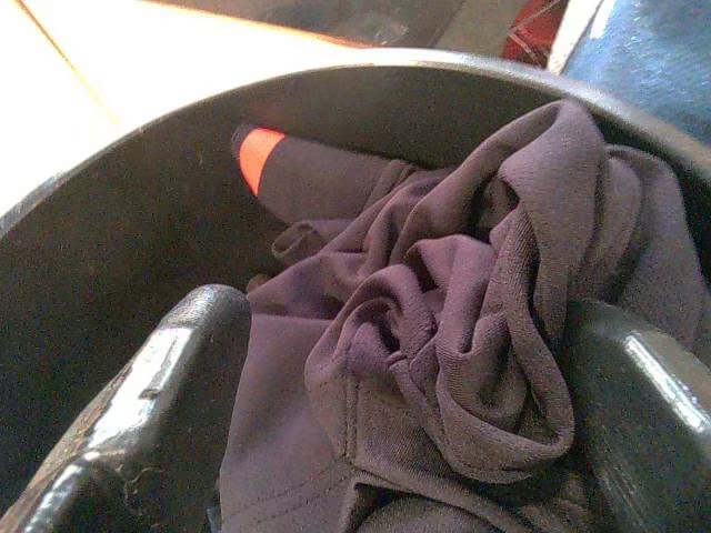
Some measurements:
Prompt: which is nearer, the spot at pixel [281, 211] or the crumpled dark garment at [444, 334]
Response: the crumpled dark garment at [444, 334]

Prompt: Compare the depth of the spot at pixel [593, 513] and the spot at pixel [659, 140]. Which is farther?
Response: the spot at pixel [659, 140]

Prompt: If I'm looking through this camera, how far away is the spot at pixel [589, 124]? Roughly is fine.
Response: 101 mm

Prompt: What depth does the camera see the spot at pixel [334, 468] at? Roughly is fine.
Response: 118 mm

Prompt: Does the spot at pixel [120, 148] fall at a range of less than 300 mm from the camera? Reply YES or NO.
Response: YES

